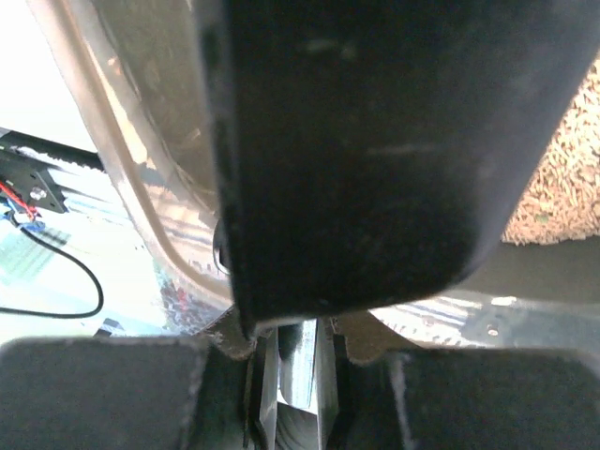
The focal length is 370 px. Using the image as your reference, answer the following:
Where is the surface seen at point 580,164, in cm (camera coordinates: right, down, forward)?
(12.2, -2.7, 15.9)

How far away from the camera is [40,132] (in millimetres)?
301

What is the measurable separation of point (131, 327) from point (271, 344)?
26.87 inches

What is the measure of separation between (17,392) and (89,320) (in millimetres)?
823

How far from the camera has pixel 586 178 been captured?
0.540 ft

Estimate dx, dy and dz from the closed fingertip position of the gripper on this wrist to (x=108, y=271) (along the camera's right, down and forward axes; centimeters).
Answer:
(-26.2, 4.6, 34.3)

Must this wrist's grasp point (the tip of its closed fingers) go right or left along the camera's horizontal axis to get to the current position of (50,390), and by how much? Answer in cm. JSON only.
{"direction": "left", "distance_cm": 2.0}

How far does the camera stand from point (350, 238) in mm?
57

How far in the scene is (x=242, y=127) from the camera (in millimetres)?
45

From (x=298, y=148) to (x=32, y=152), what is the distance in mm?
373

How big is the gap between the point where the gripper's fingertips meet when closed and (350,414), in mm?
93

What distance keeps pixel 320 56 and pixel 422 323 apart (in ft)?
1.130

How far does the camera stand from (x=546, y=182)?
17.1 cm

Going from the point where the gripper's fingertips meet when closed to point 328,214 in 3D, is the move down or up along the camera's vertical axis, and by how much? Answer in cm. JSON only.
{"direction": "up", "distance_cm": 1.8}

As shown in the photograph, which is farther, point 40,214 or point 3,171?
point 40,214

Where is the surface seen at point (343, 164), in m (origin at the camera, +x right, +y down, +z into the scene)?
(0.005, -0.008, 0.049)

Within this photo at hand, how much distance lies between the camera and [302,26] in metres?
0.040

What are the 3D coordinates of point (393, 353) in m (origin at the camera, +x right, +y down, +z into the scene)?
(0.010, 0.014, 0.040)

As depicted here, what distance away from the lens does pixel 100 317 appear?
0.685m

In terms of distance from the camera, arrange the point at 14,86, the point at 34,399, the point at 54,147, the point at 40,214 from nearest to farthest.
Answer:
1. the point at 34,399
2. the point at 14,86
3. the point at 54,147
4. the point at 40,214

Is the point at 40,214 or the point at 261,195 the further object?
the point at 40,214

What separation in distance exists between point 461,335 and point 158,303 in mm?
407

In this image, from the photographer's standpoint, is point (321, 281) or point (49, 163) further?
point (49, 163)

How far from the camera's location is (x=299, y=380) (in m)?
0.116

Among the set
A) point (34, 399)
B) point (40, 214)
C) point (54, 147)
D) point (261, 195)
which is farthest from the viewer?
point (40, 214)

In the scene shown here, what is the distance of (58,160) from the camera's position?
0.325 meters
